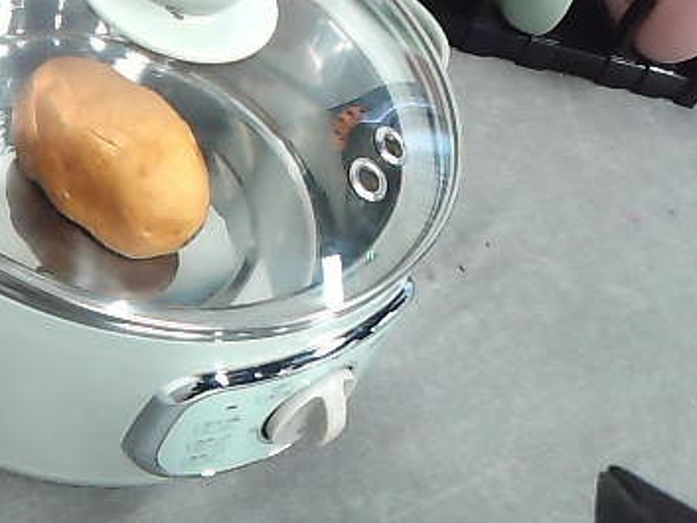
> is the camera less than 30 cm away from the surface at (636, 119)
No
> is the camera less than 50 cm away from the surface at (42, 158)
Yes
> is the camera less than 10 cm away from the surface at (364, 293)
No
> is the camera less than 70 cm away from the surface at (121, 291)
Yes
> is the camera less than 70 cm away from the surface at (18, 127)
Yes
> is the camera less than 100 cm away from the surface at (555, 154)
Yes
> Is it more than 20 cm from the camera to the surface at (117, 320)?
Yes
